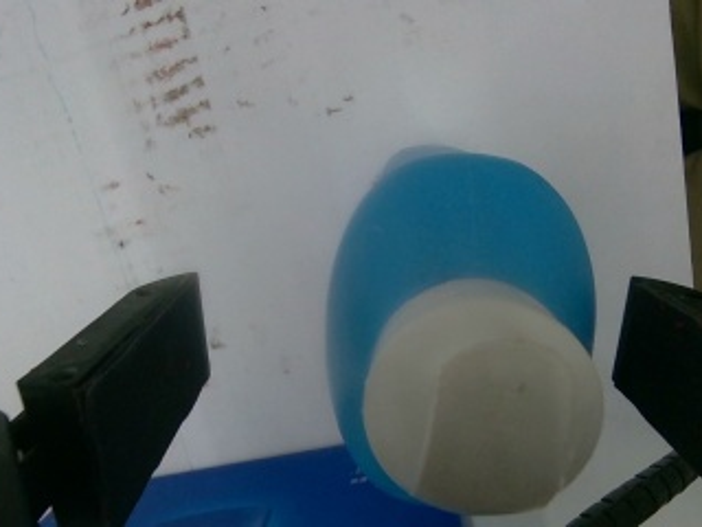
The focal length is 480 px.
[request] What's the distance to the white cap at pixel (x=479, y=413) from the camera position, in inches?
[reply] 2.3 in
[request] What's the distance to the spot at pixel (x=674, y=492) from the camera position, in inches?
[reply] 9.1 in
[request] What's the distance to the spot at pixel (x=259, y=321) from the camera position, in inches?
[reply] 10.4 in
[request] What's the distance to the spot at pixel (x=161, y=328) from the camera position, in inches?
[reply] 3.2 in
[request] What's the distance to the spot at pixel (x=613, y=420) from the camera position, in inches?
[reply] 10.1 in
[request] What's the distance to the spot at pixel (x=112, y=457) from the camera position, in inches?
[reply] 2.6 in
